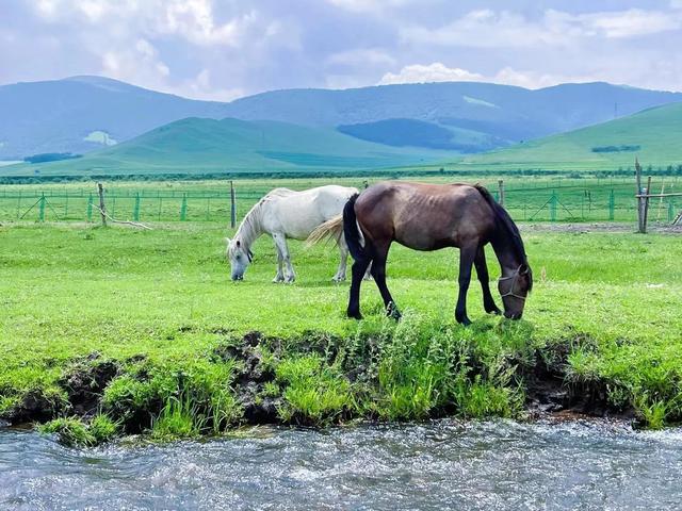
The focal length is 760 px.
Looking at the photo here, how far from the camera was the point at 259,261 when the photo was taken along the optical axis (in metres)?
21.2

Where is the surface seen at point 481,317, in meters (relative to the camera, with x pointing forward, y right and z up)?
(11.84, 2.20, -0.98)

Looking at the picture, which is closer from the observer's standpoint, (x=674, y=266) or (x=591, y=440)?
(x=591, y=440)

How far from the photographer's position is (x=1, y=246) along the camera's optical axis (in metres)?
23.6

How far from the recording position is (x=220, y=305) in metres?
12.8

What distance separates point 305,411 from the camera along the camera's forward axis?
31.6ft

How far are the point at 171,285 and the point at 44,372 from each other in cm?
581

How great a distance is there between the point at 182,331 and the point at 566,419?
5.47 meters

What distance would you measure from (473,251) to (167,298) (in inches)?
223

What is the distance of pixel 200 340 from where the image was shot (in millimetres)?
10555

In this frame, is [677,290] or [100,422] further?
[677,290]

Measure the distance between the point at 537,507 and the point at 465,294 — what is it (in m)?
4.40

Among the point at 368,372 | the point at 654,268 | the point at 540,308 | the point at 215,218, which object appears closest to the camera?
the point at 368,372

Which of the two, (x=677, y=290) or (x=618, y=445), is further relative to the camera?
(x=677, y=290)

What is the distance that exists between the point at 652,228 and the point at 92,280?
75.2 ft

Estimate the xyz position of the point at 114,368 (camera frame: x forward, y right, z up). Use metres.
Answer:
(9.90, -2.97, -1.49)

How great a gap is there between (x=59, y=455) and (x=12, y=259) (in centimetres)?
1442

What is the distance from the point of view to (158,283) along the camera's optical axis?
634 inches

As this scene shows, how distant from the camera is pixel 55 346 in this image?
34.2ft

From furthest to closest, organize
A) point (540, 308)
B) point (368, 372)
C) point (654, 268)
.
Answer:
point (654, 268), point (540, 308), point (368, 372)

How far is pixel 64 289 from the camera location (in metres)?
15.0

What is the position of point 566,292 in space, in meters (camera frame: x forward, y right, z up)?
(13.44, 4.01, -0.65)

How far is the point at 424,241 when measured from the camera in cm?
1171
